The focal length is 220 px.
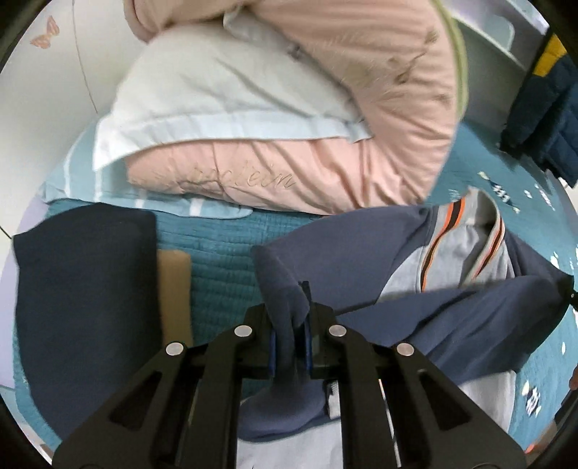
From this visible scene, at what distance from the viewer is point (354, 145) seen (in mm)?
234

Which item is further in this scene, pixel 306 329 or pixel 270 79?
pixel 270 79

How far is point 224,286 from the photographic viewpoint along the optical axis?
0.25 meters

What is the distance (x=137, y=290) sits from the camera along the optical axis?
14.3 centimetres

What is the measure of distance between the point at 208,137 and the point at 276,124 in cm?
7.7

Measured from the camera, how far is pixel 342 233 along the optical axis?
0.16 meters

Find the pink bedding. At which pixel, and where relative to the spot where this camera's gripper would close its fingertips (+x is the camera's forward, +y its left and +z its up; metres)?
(307, 162), offset (0.105, -0.020, 0.112)

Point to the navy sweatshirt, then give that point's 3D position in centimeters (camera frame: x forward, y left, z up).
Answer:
(361, 245), at (15.7, -5.3, -1.0)

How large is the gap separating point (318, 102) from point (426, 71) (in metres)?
0.13

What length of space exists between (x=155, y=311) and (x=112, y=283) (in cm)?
4.5

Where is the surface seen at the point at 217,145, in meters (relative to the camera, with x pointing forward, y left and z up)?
(0.225, 0.080, 0.098)

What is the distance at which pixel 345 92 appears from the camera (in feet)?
0.71

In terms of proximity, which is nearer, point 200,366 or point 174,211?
point 200,366

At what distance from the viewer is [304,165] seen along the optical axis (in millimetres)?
237

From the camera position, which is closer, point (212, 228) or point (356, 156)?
point (356, 156)

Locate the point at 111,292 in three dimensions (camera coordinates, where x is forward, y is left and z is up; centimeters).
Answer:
(12.7, 14.0, -4.7)

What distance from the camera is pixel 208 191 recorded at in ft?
0.87

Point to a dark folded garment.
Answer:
(86,307)

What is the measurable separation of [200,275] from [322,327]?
0.21 metres

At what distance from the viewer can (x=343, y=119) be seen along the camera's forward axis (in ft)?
0.75
